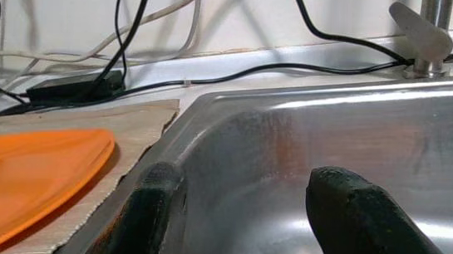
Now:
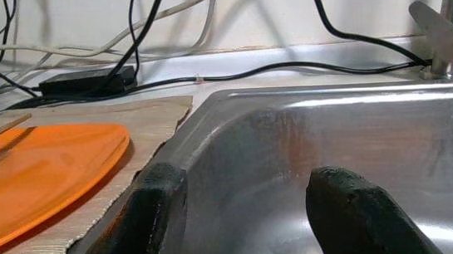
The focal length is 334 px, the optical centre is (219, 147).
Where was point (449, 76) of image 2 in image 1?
[430, 75]
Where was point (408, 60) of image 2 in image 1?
[391, 59]
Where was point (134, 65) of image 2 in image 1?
[121, 70]
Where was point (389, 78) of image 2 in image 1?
[373, 78]
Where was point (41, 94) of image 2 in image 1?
[28, 100]
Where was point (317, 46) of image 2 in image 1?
[303, 48]
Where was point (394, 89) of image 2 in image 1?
[378, 88]
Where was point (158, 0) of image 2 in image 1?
[143, 4]
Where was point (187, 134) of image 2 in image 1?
[173, 137]
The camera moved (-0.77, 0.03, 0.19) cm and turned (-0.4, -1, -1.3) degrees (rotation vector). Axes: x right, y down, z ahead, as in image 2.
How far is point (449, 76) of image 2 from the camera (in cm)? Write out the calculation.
Match in image 1: (430, 75)
Lens distortion: small
With the camera's turn undone = (430, 75) rotated by (0.4, 1, 1.3) degrees = (440, 77)
Parallax in x = 440 - 449 = -9 px, too small to triangulate
Estimated depth: about 35.5 cm
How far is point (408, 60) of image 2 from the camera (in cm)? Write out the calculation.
Match in image 1: (391, 59)
Lens distortion: small
With the camera's turn undone = (391, 59) rotated by (0.4, 1, 1.3) degrees = (401, 60)
Parallax in x = 401 - 408 = -7 px, too small to triangulate
Estimated depth: about 40.4 cm
